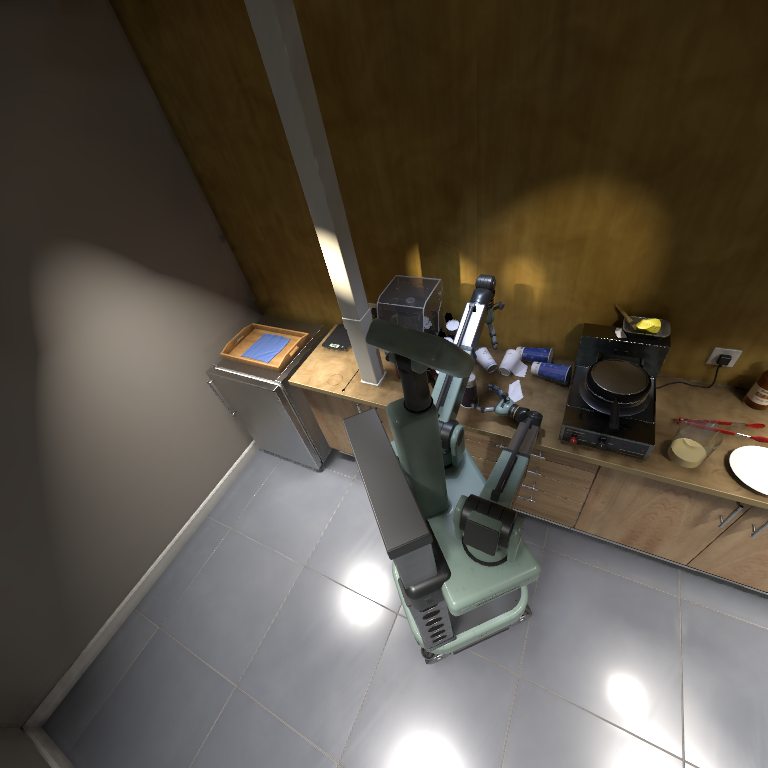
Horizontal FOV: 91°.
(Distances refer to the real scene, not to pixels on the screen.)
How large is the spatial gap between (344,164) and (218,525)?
2.26m

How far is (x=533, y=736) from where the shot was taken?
1.53 meters

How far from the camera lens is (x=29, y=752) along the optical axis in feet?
5.47

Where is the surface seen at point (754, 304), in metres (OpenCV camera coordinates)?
(1.275, -0.274, 1.285)

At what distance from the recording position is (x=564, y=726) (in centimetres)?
153.4

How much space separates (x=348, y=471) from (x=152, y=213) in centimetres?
185.1

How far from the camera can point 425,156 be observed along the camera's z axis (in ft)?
4.64

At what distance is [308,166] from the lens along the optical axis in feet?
3.92

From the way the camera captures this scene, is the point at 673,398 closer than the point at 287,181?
Yes

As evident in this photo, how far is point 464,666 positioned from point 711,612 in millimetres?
1152

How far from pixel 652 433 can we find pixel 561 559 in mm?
986

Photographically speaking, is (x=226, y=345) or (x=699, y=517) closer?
(x=699, y=517)

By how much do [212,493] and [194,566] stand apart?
1.468 feet

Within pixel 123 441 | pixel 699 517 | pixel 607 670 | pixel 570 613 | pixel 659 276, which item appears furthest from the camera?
pixel 123 441

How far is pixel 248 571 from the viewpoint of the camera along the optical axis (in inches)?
87.13

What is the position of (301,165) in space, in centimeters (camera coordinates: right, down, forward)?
(-26.6, -70.4, 120.3)

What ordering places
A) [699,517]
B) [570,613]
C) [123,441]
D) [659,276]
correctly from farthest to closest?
[123,441], [570,613], [699,517], [659,276]

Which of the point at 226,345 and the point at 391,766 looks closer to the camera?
the point at 391,766

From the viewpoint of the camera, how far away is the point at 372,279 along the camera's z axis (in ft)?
6.43

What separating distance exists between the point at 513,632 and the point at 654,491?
0.94 metres

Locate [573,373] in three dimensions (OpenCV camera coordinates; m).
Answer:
(0.799, -0.044, 1.574)

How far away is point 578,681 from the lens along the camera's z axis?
1621 millimetres

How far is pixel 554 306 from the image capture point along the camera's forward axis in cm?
161.5
